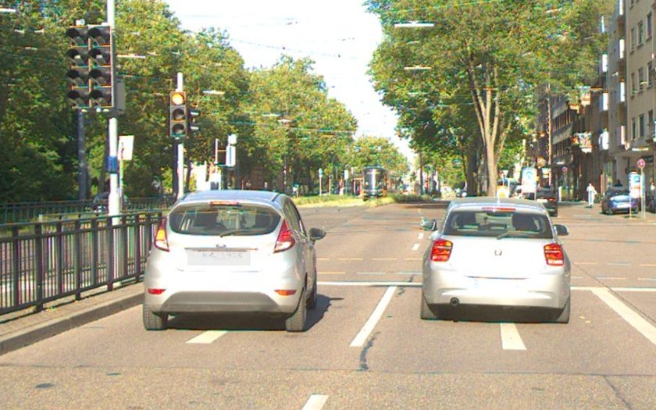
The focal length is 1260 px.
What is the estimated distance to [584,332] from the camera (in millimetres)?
13724

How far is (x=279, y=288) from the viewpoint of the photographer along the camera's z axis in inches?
516

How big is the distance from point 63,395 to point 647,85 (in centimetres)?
6844

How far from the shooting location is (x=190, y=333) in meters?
13.4

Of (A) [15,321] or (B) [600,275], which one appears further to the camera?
(B) [600,275]

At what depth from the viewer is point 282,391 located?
9.64 m

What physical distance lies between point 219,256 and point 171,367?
2497 mm

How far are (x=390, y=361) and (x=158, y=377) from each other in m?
2.14

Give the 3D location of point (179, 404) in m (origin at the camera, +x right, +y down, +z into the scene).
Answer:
(-1.04, 1.34, 9.19)

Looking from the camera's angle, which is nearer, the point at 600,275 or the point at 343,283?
the point at 343,283

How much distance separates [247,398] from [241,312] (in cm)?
456

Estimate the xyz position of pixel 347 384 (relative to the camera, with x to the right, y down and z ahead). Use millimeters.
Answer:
(163, 1351, 10067)

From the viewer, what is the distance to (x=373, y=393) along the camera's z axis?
962cm

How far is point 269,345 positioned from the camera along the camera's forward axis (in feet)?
41.3

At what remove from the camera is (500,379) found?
10.3 m

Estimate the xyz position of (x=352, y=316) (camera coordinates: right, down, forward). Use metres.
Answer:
(0.30, 1.27, 15.26)

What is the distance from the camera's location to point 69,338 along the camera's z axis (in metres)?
12.9

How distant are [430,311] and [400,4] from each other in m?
59.6

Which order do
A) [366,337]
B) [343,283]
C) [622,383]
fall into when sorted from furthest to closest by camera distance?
[343,283], [366,337], [622,383]

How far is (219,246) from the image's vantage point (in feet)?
43.2

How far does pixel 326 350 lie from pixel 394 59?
214 feet

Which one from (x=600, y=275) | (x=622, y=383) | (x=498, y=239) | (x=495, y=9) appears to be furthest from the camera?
(x=495, y=9)
